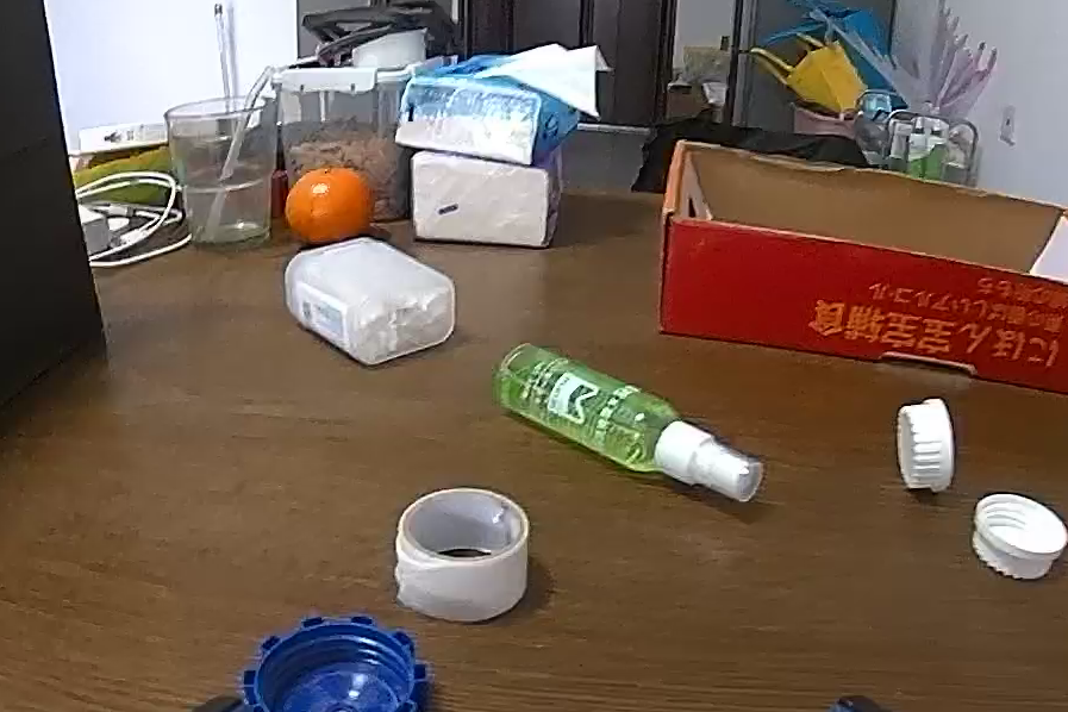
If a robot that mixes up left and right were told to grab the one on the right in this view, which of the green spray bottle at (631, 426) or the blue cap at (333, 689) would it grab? the blue cap
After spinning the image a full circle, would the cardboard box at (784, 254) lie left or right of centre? right
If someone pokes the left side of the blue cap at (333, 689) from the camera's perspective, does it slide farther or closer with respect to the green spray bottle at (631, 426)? closer
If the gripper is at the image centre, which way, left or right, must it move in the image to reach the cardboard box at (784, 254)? right
